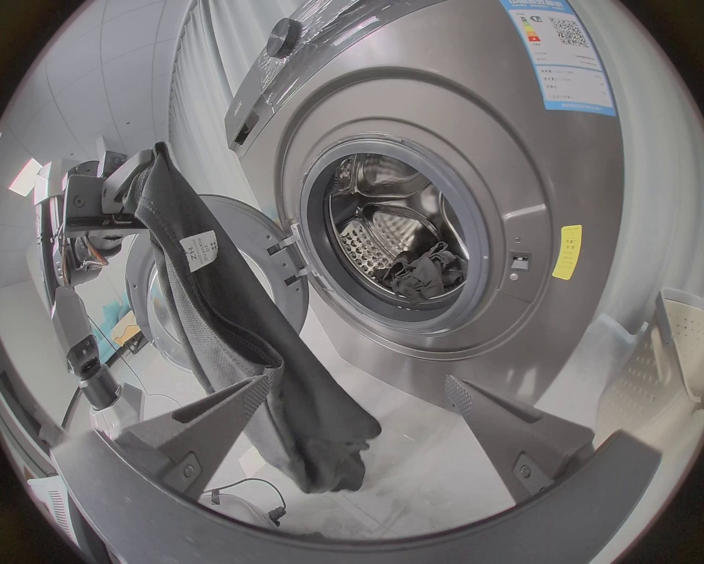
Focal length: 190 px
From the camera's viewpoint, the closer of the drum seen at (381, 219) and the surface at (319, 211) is the surface at (319, 211).
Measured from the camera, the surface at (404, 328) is 342 millimetres away.
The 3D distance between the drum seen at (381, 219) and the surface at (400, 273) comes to 240 millimetres.
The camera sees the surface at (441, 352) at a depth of 313 millimetres.
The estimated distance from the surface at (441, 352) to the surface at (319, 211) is 349 millimetres.
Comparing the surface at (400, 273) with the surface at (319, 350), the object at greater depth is the surface at (319, 350).
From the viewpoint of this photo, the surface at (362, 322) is 431 millimetres away.
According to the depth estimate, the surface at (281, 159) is 284 millimetres from the camera.
